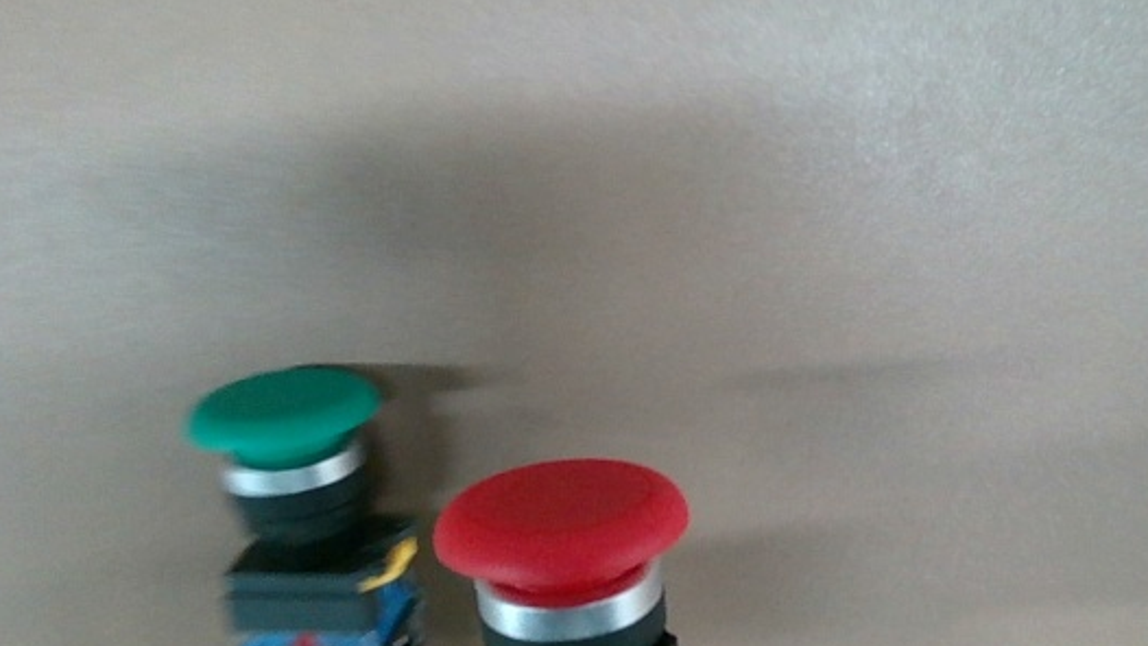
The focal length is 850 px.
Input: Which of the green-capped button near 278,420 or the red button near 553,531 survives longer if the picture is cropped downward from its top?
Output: The red button
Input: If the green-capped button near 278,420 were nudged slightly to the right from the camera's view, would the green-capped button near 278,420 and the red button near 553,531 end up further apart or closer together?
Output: Closer together
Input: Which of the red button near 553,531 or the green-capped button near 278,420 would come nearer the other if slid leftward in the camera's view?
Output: The red button
